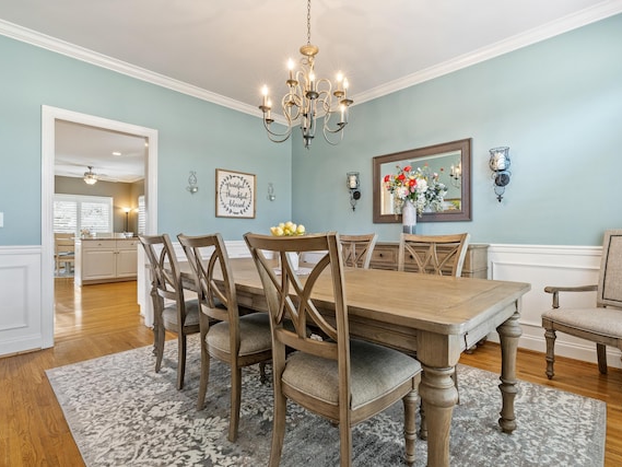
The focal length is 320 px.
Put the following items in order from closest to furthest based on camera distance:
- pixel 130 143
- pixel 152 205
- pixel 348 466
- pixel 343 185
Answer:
pixel 348 466, pixel 152 205, pixel 343 185, pixel 130 143

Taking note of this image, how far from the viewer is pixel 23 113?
270 centimetres

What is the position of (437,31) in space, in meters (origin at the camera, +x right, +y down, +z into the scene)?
(1.05, -1.67, 2.71)

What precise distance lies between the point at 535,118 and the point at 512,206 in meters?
0.74

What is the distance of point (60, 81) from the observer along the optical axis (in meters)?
2.88

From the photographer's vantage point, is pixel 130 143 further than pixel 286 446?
Yes

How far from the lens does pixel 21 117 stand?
2.69 metres

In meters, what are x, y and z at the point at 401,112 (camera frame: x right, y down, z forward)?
(1.00, -1.34, 3.62)

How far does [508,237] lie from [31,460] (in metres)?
3.49

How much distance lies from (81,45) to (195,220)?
194 centimetres

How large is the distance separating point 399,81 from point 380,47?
712 mm

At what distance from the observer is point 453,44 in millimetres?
2916

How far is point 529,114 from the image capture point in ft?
9.21

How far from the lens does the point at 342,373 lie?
1.05 m

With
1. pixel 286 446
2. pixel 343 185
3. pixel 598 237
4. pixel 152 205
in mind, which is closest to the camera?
pixel 286 446

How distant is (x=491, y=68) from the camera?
3019 millimetres

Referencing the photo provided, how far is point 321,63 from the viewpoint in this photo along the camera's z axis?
10.5 ft

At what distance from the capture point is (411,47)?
294 cm

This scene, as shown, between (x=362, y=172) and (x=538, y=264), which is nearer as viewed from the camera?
(x=538, y=264)

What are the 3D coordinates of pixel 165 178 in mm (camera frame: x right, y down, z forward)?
(-1620, -609, 3568)

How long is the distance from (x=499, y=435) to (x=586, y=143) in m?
2.26

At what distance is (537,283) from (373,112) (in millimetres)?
2450
